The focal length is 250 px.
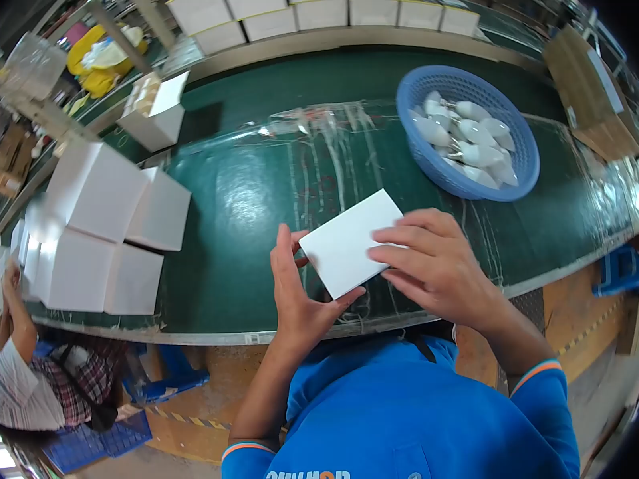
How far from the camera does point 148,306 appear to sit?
1.197 feet

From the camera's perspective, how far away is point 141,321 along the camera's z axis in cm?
37.8

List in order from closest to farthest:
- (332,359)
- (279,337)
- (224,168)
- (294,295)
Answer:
(294,295)
(279,337)
(332,359)
(224,168)

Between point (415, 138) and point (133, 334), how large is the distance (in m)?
0.625

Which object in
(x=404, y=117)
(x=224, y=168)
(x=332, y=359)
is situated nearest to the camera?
(x=404, y=117)

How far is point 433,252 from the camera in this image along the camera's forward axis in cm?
19.5

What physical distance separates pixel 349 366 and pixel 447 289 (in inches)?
9.22

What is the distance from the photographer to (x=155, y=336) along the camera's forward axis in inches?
14.39

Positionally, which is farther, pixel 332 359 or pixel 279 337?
pixel 332 359

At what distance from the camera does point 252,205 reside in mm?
407

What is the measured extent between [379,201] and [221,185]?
0.298 meters

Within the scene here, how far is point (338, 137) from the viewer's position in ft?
1.415

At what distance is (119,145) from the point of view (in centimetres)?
51.4

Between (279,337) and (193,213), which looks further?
(193,213)

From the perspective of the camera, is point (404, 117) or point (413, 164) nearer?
point (404, 117)

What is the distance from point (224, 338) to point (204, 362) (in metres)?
1.006

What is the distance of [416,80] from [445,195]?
220 mm

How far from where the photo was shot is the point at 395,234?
222 mm

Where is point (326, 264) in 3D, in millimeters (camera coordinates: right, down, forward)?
(7, 27, 263)

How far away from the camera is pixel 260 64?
521 millimetres

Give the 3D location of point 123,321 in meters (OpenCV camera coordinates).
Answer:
(-0.418, 0.176, 0.381)

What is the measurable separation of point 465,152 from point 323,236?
10.88 inches

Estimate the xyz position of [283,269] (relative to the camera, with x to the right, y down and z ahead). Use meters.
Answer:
(-0.035, 0.029, 0.233)
